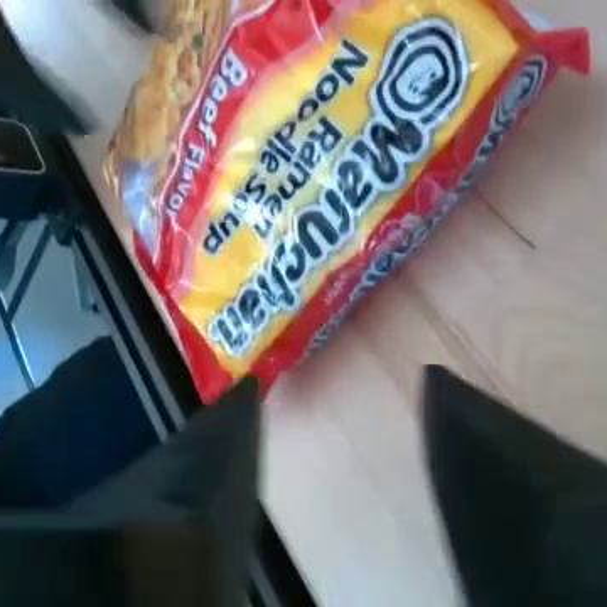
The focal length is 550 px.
the packet at pixel 327,186 fingertip range:
4.8 centimetres.
